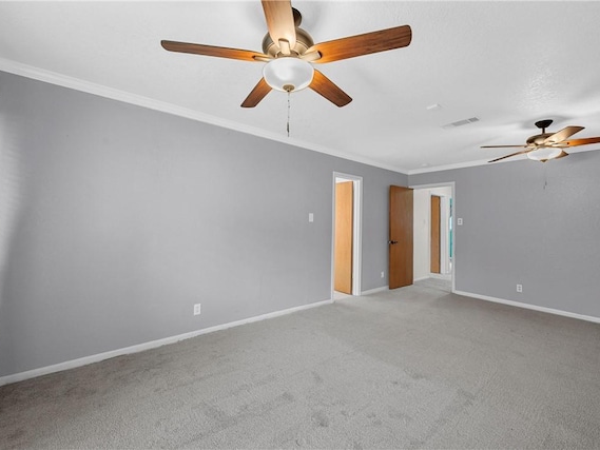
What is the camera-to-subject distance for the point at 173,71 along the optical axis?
7.62 ft

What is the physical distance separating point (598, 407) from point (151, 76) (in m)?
4.26

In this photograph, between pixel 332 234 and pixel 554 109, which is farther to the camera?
pixel 332 234

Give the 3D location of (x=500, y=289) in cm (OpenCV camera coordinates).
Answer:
(337, 108, 469)

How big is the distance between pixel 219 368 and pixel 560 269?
4861 mm

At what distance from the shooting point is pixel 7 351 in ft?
7.38

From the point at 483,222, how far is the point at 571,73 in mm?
3216

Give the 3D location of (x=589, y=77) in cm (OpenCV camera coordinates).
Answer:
(229, -116, 219)

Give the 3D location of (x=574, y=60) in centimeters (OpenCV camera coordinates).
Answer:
(196, -117, 198)

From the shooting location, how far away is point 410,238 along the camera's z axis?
237 inches

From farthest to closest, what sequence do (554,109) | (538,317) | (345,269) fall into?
(345,269) > (538,317) > (554,109)

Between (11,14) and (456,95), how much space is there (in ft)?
10.8

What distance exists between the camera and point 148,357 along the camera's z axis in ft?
8.77

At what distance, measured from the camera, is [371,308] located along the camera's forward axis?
14.0ft

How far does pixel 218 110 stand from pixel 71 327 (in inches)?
97.6

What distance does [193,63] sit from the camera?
2206 millimetres

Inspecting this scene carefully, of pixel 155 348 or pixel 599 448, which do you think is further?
pixel 155 348

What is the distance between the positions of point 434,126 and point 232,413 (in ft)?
11.7

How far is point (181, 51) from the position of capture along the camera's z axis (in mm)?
1480

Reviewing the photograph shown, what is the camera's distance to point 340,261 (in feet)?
17.8

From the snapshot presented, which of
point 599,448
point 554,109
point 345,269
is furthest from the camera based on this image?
point 345,269

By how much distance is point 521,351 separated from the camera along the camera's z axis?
112 inches

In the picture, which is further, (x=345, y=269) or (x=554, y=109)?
(x=345, y=269)
